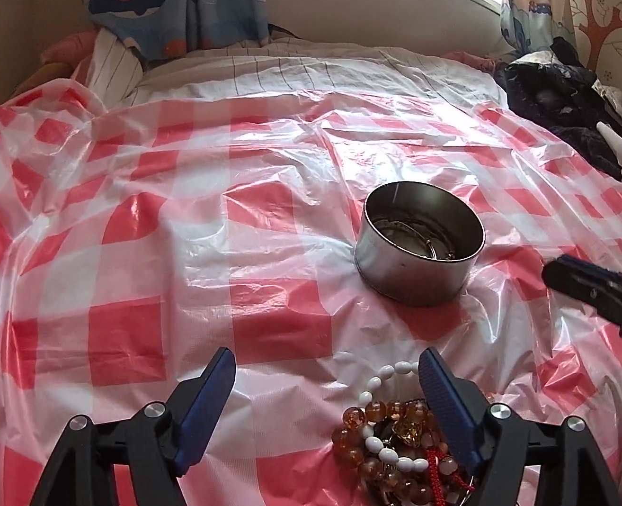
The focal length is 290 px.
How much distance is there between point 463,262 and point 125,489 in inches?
9.74

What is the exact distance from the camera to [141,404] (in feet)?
0.426

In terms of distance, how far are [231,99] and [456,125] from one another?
0.401 m

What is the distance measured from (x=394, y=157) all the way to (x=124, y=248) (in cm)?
31.1

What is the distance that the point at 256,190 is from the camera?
252mm

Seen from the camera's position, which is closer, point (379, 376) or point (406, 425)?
point (406, 425)

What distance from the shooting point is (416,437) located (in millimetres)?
125

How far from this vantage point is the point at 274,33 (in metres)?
0.777

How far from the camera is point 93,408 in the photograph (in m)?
0.120

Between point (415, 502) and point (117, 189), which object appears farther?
point (117, 189)

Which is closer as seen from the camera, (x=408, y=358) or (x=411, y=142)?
(x=408, y=358)

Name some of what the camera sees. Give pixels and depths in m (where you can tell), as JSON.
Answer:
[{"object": "red-checked plastic sheet", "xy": [138, 261], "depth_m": 0.185}, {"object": "steel tin", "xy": [422, 247]}]

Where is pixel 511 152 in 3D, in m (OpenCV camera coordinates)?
(0.335, -0.179, 0.388)

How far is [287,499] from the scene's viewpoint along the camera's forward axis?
0.103 meters

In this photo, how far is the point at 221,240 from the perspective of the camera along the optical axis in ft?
0.633

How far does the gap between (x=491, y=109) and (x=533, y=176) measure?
12.36 inches

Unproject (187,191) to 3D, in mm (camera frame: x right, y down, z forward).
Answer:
(-114, -58, 249)

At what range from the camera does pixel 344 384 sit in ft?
0.501
